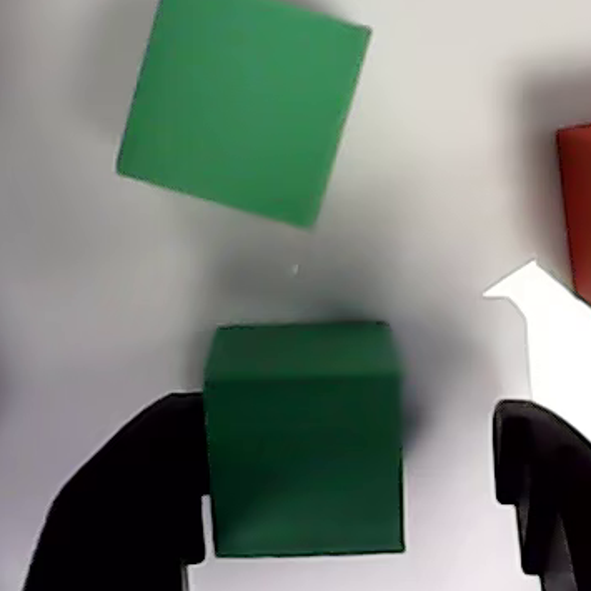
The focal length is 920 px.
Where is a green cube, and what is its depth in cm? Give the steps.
Position in the image: (248, 77)
Edge pixels: (141, 70), (342, 129)
Span in the image = √((342 - 141)² + (129 - 70)²) = 209 px
Actual span ≈ 2.1 cm
Depth = focal length · actual span / span in the image = 920 · 2.1 / 209 = 9.2 cm
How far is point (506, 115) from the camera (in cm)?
10.9
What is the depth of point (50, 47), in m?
0.10
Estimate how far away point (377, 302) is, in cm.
11.2
